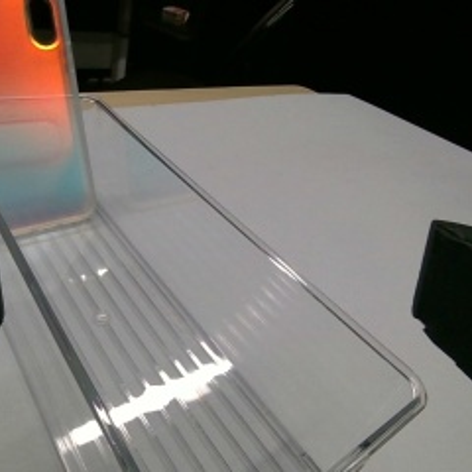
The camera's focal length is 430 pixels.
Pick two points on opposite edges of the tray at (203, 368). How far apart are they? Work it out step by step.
True size ~ 12.4 cm
Opposite edges: (39, 419), (222, 208)
Size in the image = sqrt((222 - 39)**2 + (419 - 208)**2) = 279 px
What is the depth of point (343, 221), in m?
0.37
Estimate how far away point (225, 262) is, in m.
0.22
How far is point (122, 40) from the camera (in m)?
1.79
